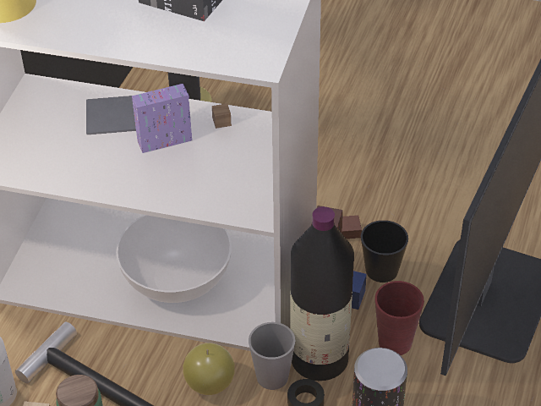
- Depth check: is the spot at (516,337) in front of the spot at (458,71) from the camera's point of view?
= yes
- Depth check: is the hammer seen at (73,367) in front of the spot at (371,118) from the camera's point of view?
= yes
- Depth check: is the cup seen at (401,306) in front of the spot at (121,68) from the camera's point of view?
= yes
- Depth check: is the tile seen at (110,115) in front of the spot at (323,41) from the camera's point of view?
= yes
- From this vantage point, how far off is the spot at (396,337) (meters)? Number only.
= 1.77
